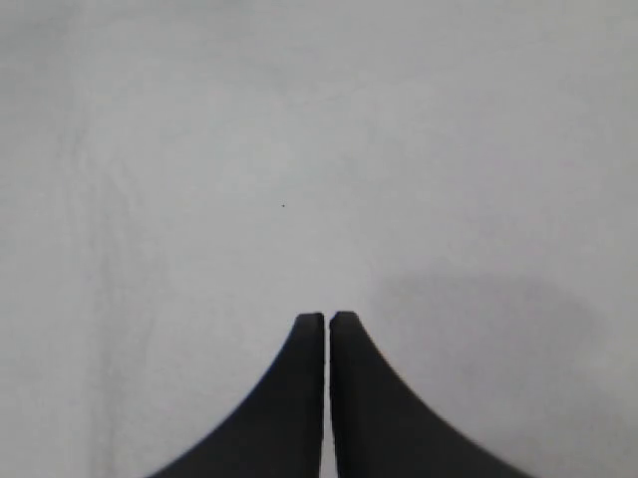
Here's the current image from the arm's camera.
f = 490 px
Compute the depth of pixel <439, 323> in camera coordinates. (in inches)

8.5 in.

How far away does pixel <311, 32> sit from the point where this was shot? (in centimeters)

37.5 cm.

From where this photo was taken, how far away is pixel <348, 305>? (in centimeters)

22.5 cm.

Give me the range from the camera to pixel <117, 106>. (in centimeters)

33.3 cm.

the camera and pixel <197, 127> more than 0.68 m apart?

No.

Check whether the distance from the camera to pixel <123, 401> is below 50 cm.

Yes.

